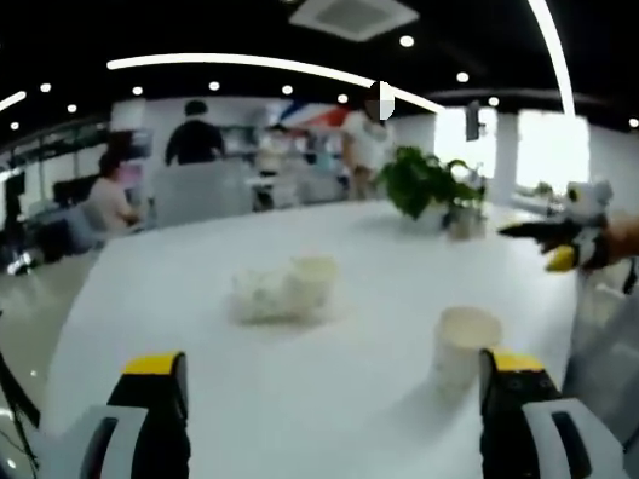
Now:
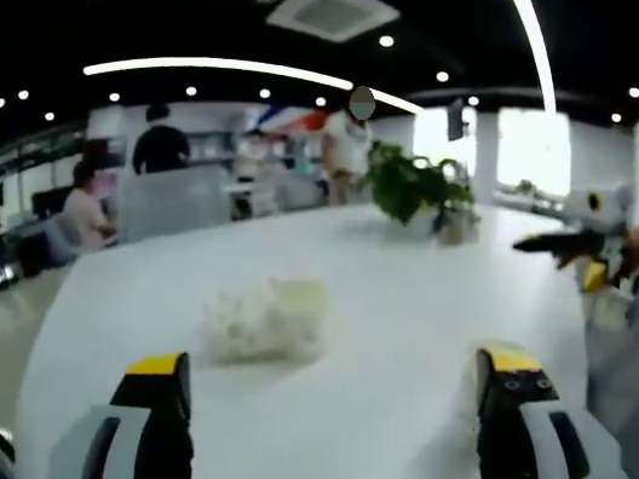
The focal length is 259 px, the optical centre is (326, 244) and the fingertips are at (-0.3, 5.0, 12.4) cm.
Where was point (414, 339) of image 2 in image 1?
[413, 315]
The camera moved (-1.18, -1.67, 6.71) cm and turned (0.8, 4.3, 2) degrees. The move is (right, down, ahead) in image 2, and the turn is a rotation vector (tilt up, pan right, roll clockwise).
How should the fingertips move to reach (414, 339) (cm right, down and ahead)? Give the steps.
In image 1: (413, 315)
Lens distortion: too large to triangulate
Depth ≈ 33.7 cm
Right of the camera ≈ 12.6 cm
Down from the camera ≈ 13.6 cm
From the fingertips = (right, down, depth) - fingertips = (12.6, 13.6, 33.7) - (-0.3, 5.0, 12.4) = (12.9, 8.6, 21.3) cm
Between the fingers? no
